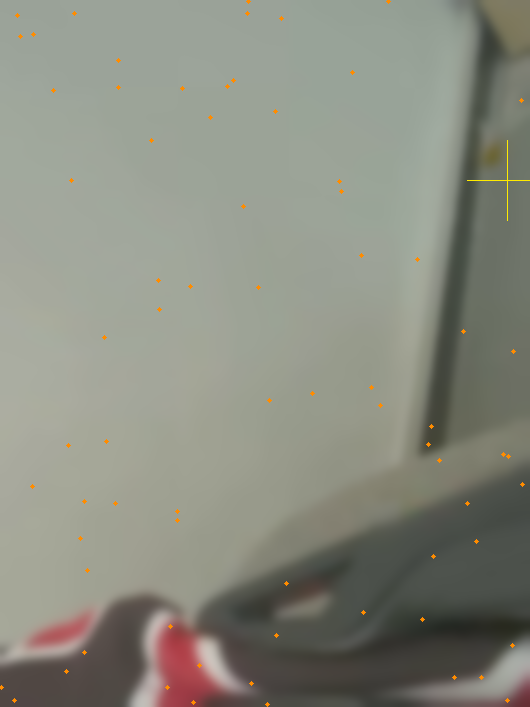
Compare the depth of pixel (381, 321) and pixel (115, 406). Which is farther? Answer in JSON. {"estimate": "pixel (381, 321)"}
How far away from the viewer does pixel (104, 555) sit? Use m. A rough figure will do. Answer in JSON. {"estimate_m": 0.46}
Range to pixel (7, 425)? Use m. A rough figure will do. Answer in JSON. {"estimate_m": 0.45}
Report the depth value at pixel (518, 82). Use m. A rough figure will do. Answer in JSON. {"estimate_m": 0.89}
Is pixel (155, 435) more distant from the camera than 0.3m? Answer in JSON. {"estimate": true}
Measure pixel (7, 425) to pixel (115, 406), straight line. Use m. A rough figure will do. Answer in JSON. {"estimate_m": 0.07}
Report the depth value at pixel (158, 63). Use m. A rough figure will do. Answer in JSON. {"estimate_m": 0.62}
